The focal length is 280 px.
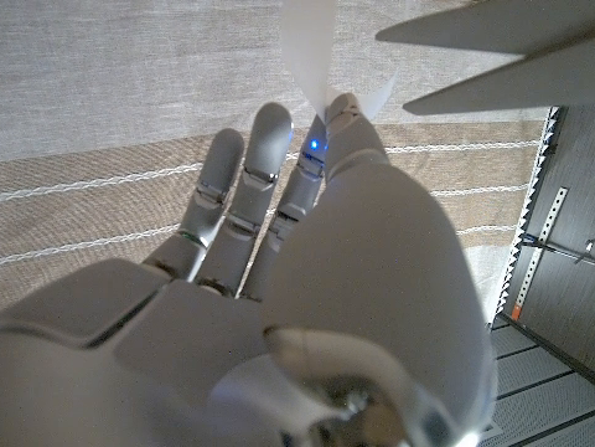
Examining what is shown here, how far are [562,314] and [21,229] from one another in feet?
8.215

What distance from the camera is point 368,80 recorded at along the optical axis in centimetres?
60.6

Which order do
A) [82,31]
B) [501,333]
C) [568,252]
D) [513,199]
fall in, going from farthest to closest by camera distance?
[501,333], [568,252], [513,199], [82,31]

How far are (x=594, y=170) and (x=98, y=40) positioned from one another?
2.174m

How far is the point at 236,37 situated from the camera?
20.34 inches

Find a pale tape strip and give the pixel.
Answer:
[314, 45]

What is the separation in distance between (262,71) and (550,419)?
2048 mm

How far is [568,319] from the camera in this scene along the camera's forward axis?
166.1cm

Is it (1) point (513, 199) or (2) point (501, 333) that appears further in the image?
(2) point (501, 333)

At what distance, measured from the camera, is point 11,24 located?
1.411 feet

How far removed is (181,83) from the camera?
1.690 feet

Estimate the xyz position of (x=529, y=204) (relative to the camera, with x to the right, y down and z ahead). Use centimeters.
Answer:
(69.9, -5.2, 83.2)

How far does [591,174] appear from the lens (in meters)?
1.502

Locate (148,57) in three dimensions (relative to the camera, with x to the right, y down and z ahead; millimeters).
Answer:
(-262, -267, 490)

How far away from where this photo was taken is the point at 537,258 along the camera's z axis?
5.894 ft

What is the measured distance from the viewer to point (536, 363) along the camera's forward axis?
5.570 ft

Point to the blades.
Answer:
[539,50]

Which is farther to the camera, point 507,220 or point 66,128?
point 507,220

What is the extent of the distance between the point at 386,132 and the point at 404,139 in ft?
0.177
